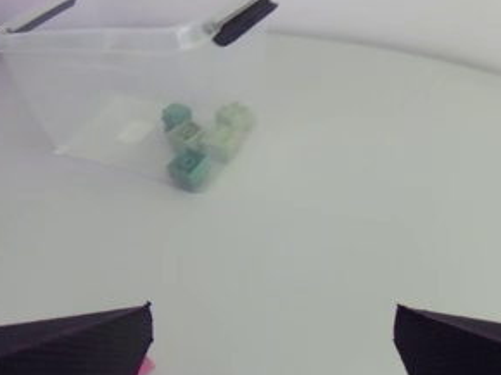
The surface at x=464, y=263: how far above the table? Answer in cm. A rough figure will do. 0
